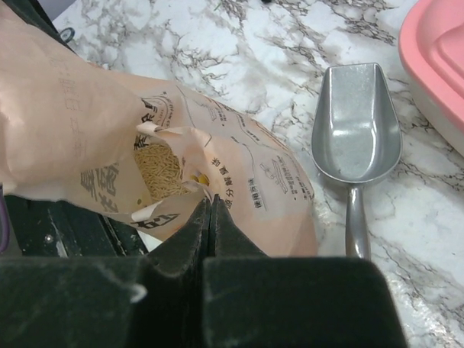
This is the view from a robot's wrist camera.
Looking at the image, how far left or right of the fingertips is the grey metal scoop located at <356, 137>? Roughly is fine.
Right 148 millimeters

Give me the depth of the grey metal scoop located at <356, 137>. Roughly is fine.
Approx. 320 millimeters

